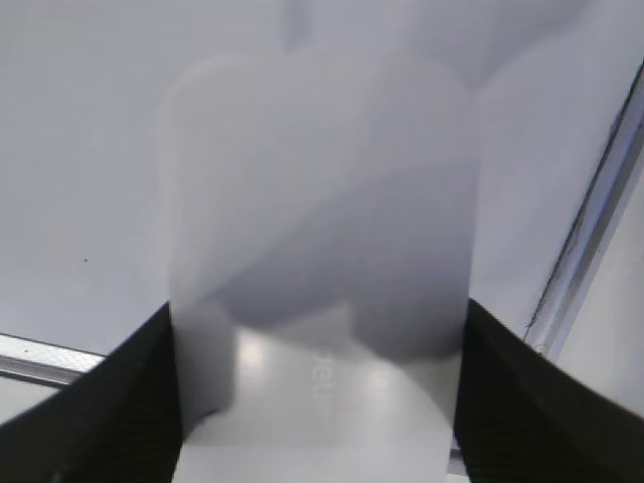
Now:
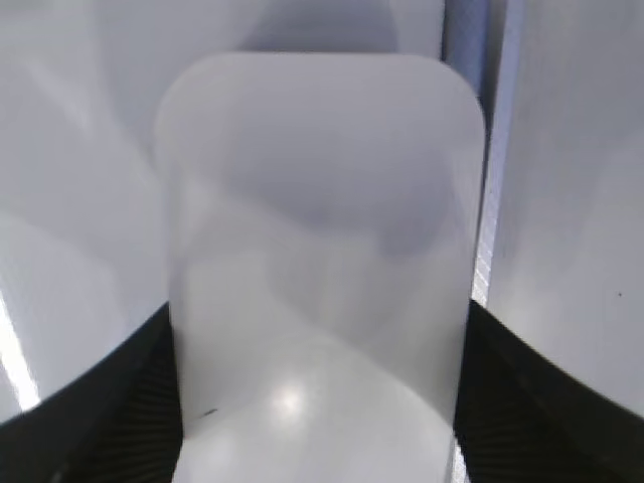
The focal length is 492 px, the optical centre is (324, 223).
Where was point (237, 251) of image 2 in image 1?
out of view
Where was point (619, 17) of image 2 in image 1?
out of view
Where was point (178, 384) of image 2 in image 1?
on the gripper
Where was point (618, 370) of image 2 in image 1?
out of view
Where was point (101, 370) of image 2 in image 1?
on the gripper
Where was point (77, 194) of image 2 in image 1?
out of view
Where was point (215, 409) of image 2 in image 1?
moved
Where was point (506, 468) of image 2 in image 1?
on the gripper
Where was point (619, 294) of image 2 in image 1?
out of view
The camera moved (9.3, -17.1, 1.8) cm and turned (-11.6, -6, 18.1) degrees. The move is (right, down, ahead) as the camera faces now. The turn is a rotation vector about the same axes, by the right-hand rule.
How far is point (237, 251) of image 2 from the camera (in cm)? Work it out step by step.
In image 1: out of view, so can't triangulate
Estimated depth ≈ 9.6 cm
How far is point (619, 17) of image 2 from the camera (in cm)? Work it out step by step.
In image 1: out of view, so can't triangulate
Estimated depth ≈ 13.2 cm
